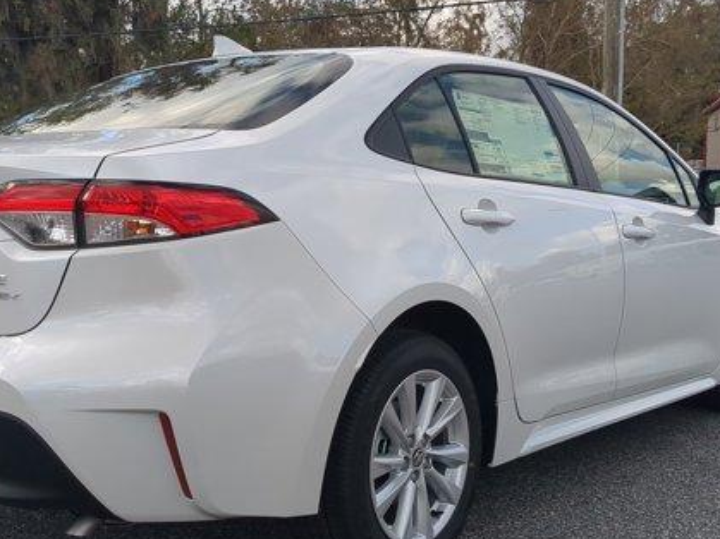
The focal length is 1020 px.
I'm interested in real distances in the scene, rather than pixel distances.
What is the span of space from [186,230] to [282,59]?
1.20m

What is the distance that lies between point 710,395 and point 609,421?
1.55 m

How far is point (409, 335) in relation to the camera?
9.96 feet

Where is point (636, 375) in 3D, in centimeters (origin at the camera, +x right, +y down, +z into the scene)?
(110, 42, 417)

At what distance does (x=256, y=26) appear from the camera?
95.2 ft

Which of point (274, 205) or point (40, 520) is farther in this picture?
point (40, 520)

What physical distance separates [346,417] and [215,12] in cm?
2860

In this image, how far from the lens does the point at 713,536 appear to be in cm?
354

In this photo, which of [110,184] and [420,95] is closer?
[110,184]

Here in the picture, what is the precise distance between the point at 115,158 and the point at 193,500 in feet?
2.92

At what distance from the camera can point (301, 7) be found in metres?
28.8

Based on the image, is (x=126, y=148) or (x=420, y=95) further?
(x=420, y=95)

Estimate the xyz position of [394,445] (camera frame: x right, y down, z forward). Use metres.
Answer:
(0.10, 0.52, 3.02)

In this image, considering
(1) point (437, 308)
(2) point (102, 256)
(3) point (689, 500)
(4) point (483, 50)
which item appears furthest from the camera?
(4) point (483, 50)

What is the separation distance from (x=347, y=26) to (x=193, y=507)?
85.8 feet

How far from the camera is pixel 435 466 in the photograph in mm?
3187

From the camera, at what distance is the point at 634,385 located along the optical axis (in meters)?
4.18

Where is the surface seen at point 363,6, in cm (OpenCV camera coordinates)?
(8, -711, 2775)

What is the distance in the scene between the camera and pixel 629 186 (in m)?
4.38

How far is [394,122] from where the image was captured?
323 centimetres

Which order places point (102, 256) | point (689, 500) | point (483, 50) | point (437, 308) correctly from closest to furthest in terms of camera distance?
1. point (102, 256)
2. point (437, 308)
3. point (689, 500)
4. point (483, 50)

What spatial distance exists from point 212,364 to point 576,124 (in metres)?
2.26

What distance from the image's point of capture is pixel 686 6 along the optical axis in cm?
2819
